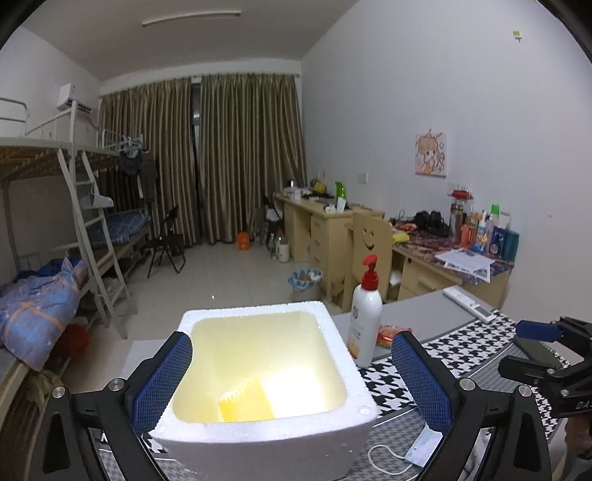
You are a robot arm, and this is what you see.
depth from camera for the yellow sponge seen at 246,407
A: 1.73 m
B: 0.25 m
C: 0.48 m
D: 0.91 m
B

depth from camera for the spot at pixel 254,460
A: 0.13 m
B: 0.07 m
A

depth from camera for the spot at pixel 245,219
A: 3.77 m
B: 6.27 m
A

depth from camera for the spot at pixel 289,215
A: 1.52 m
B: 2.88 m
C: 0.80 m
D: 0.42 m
B

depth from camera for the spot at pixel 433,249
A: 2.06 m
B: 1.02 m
B

